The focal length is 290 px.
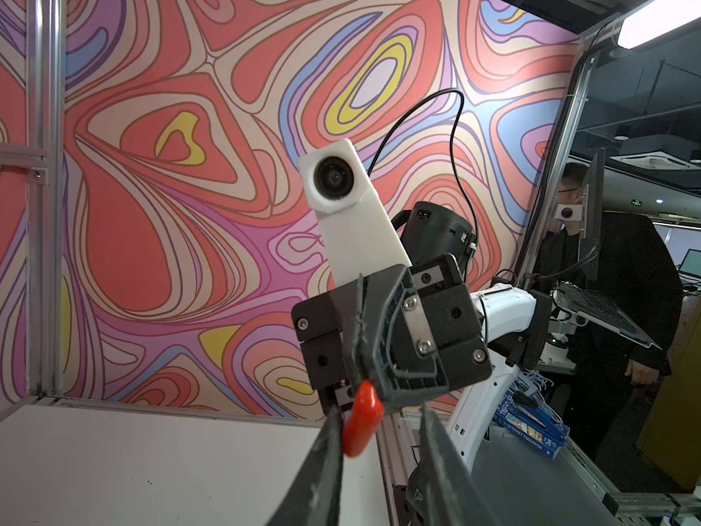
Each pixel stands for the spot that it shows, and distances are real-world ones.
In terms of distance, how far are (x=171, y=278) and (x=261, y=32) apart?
50.2 cm

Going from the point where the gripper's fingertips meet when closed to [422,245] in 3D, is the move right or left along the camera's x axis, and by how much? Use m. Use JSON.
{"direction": "right", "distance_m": 0.052}

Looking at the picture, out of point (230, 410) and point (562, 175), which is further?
point (230, 410)

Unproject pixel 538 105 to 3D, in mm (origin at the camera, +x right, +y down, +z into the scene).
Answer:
(424, -332, 617)

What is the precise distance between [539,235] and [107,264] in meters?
0.962

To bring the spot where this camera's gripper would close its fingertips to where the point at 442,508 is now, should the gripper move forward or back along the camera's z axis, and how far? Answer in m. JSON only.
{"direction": "back", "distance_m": 0.036}

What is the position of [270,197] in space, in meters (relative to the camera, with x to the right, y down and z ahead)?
(-0.165, -0.130, 0.642)

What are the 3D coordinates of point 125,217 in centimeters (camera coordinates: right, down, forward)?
(-45.2, -8.8, 64.8)

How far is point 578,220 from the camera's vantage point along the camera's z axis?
0.639m

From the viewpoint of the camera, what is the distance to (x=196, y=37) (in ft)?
1.891

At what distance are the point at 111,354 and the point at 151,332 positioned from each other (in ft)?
0.335

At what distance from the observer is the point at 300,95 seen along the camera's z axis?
0.598 meters

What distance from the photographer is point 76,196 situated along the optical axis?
25.11 inches

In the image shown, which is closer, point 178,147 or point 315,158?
point 315,158

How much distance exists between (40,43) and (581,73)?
3.389 feet

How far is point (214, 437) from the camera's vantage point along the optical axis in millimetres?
639

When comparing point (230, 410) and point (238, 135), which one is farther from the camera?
point (230, 410)

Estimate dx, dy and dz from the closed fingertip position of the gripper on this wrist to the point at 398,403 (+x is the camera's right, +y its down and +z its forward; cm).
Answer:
(0.7, -0.4, 0.6)

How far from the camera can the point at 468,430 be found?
16.91 inches

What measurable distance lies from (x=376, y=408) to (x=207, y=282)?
67.6 cm

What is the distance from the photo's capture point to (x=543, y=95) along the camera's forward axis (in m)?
0.612

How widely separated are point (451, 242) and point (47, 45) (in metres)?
0.768

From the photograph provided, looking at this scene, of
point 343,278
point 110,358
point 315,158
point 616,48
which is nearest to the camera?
point 315,158

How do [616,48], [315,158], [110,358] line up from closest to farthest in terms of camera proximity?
[315,158], [616,48], [110,358]

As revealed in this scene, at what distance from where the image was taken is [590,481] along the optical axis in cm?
66.1

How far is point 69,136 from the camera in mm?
613

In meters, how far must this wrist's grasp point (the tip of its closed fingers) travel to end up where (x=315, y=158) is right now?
0.129
